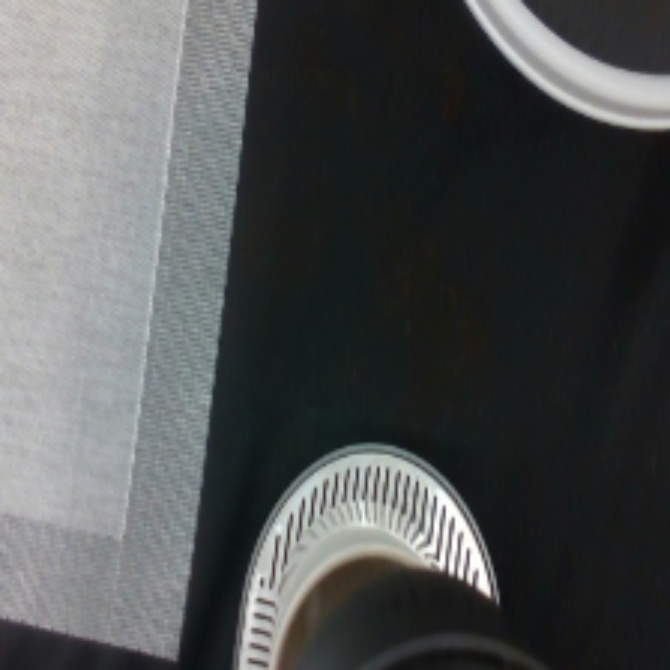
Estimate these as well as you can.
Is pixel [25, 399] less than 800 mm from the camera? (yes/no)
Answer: yes
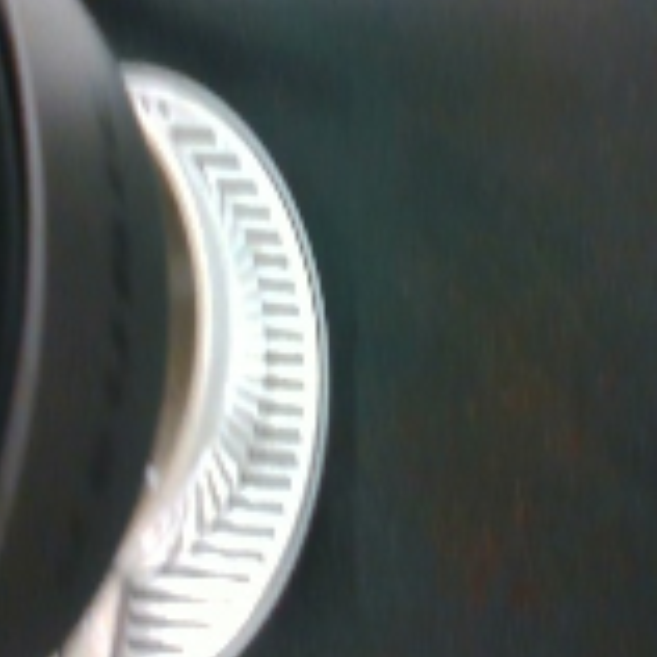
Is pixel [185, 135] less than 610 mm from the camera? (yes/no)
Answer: yes
